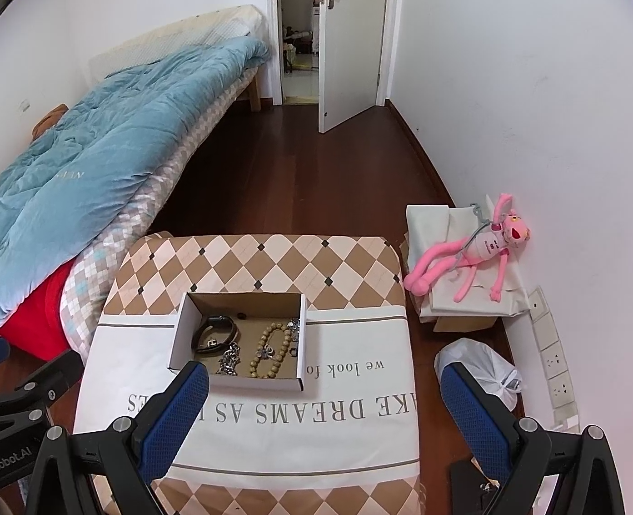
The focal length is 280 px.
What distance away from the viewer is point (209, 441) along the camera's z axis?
12.08 inches

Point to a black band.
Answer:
[215, 332]

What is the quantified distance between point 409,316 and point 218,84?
1250 millimetres

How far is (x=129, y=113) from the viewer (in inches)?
34.46

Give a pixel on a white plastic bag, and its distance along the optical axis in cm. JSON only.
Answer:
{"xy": [485, 370], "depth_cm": 62.9}

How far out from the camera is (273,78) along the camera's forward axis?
1.922m

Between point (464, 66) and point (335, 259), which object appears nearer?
point (335, 259)

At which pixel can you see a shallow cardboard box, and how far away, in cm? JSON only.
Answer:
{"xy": [181, 333], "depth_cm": 35.4}

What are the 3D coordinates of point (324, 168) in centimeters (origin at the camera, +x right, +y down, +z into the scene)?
(4.0, -48.9, 148.1)

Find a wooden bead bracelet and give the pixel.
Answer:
[271,349]

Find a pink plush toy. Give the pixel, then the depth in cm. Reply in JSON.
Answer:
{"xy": [476, 252], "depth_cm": 77.2}

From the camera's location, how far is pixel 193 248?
0.527 metres

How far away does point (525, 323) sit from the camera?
0.667m

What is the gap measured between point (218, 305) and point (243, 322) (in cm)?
5.1

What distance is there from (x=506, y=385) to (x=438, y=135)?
1.204 metres

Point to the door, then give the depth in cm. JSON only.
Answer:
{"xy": [349, 47], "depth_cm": 142.7}

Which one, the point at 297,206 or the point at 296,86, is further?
the point at 296,86

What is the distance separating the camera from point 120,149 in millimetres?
551

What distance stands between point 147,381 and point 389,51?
2.407 metres

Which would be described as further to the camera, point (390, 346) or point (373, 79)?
point (373, 79)

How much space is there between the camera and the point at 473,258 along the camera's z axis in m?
0.786

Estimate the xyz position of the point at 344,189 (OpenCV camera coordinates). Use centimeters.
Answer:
(13.7, -33.8, 136.0)

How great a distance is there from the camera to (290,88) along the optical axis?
8.003 feet
